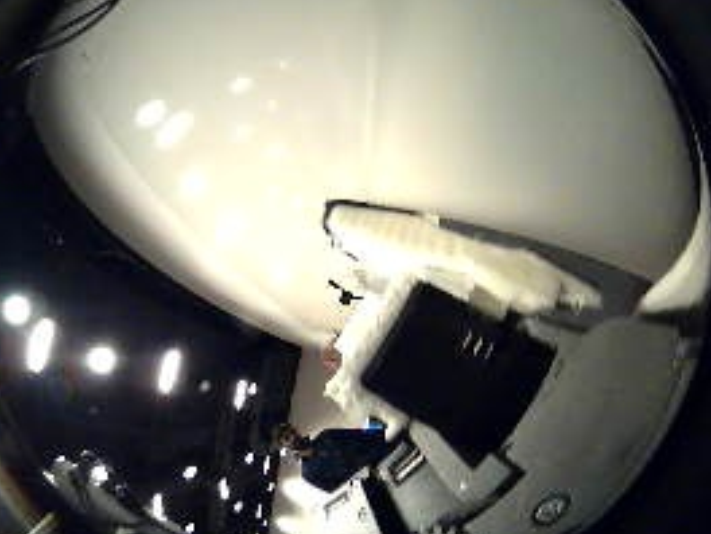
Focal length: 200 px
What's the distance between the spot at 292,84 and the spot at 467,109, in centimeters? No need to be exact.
Roughly 44 centimeters in a straight line.
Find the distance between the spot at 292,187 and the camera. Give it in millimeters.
691 millimeters.
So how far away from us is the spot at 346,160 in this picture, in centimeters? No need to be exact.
The camera is 57 centimeters from the spot at 346,160.
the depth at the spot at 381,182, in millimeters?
It's 626 millimeters away.
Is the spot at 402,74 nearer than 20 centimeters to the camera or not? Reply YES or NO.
NO.
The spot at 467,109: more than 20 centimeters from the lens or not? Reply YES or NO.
YES.
